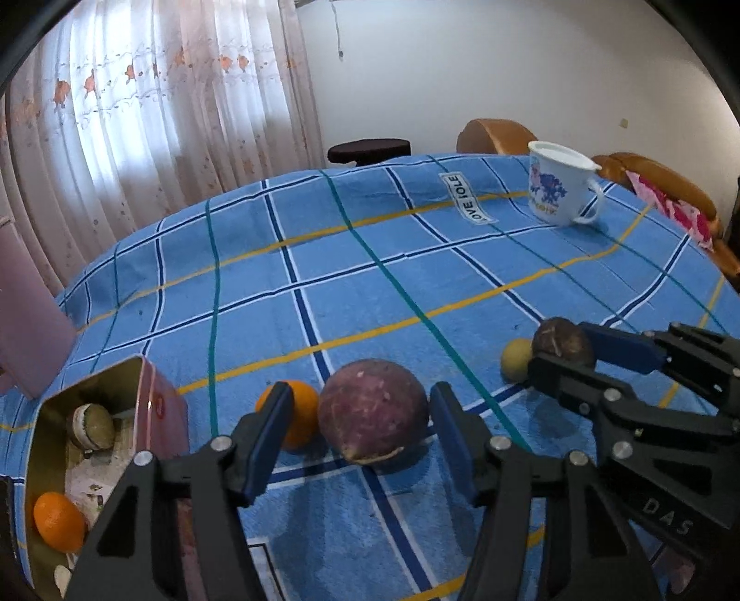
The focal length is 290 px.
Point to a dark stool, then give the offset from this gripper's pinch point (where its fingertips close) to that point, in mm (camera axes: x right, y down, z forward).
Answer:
(370, 150), offset (59, -1151, 1546)

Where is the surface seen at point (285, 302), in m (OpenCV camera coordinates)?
(-0.063, -0.012, 0.228)

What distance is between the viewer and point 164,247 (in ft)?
0.921

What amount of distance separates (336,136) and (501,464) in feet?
8.525

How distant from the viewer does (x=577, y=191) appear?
24.9 cm

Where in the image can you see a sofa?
(657, 190)

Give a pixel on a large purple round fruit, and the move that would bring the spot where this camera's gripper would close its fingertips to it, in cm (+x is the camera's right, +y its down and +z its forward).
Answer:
(373, 410), offset (0.4, 0.1, -2.6)

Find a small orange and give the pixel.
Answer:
(292, 419)

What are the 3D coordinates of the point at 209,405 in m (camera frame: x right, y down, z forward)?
(-0.100, 0.058, 0.159)

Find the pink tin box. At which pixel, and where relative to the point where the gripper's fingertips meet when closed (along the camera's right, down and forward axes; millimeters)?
[157,416], offset (-113, 21, -11)

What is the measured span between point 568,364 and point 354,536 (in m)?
0.119

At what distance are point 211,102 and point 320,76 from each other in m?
1.300

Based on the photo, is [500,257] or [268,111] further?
[268,111]

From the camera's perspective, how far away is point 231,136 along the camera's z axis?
116.8 centimetres

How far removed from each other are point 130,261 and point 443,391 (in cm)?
38.5

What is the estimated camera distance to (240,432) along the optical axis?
82 mm

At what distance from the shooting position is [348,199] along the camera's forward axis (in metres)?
0.309

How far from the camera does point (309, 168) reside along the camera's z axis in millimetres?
1980

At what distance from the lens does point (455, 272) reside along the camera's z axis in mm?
232

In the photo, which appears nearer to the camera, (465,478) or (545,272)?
(465,478)

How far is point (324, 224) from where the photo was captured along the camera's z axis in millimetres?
304

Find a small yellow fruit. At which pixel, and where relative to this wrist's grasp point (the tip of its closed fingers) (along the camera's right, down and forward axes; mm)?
(517,358), offset (88, -11, 11)
